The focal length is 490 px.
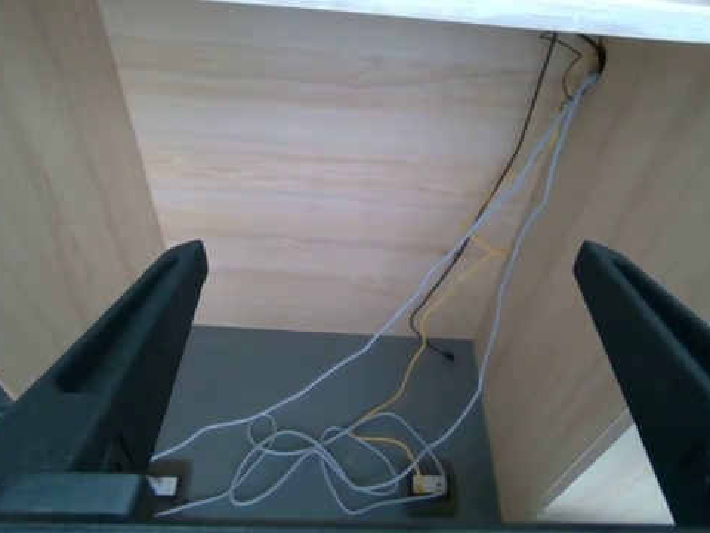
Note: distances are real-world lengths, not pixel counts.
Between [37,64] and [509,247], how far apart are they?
2.849 ft

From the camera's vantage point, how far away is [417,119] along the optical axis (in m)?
0.877

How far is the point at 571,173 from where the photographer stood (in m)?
0.829

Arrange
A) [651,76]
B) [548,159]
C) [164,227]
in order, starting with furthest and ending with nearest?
[164,227]
[548,159]
[651,76]

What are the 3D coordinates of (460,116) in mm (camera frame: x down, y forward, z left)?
(-252, 870, -181)

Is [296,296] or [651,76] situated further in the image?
[296,296]

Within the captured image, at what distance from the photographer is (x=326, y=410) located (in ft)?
3.755

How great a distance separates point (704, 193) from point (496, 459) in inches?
29.26

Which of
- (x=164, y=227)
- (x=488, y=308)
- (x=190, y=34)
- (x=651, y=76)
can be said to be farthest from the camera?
(x=488, y=308)

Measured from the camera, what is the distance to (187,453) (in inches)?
42.17

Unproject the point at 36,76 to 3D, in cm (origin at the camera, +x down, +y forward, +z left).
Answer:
(-22.9, 62.4, 38.4)

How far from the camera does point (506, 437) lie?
1.034m

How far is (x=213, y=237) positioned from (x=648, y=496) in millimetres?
920

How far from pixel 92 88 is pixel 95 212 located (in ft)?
0.599

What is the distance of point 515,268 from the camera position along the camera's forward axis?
103.9 cm

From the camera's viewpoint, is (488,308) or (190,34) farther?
(488,308)

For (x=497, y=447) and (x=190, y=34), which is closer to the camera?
(x=190, y=34)

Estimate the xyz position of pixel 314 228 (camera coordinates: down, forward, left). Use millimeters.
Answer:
(-72, 1053, 83)

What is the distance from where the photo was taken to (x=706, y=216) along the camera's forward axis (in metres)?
0.535

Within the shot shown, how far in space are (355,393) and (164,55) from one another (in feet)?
2.595

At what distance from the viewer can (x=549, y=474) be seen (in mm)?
838

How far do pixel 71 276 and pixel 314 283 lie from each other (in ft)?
1.785

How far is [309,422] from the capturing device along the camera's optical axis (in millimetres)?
1126
